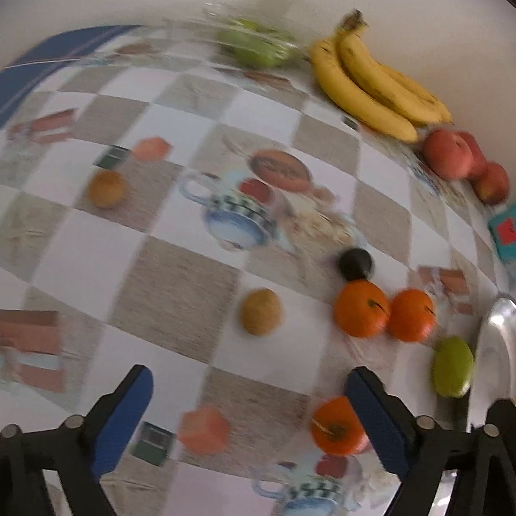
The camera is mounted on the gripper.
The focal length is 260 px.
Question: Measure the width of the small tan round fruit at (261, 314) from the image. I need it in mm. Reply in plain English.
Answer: Approximately 25 millimeters.

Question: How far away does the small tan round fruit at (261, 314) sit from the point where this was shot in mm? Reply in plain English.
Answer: Roughly 140 millimeters from the viewpoint.

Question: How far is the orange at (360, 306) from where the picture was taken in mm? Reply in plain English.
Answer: The depth is 147 millimeters.

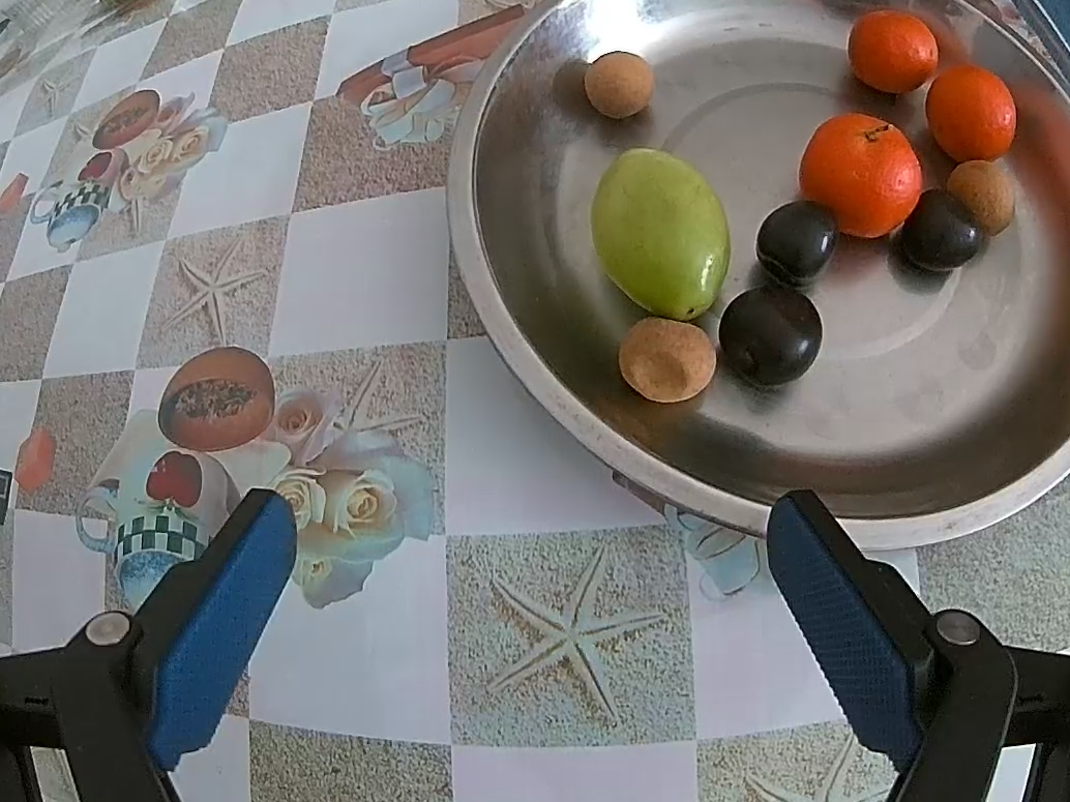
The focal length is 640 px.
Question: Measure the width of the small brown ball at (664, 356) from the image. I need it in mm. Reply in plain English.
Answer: Approximately 26 millimeters.

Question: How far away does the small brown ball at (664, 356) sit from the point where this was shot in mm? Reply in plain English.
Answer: Roughly 164 millimeters from the viewpoint.

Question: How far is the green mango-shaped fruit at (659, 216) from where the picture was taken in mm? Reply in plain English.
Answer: The depth is 166 millimeters.

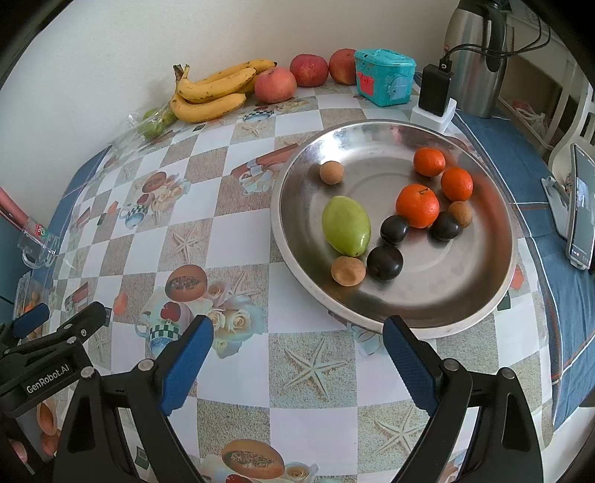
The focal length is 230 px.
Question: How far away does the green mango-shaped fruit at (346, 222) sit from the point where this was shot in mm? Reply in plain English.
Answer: Roughly 168 millimeters from the viewpoint.

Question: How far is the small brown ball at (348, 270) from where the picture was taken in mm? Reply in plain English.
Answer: The depth is 165 millimeters.

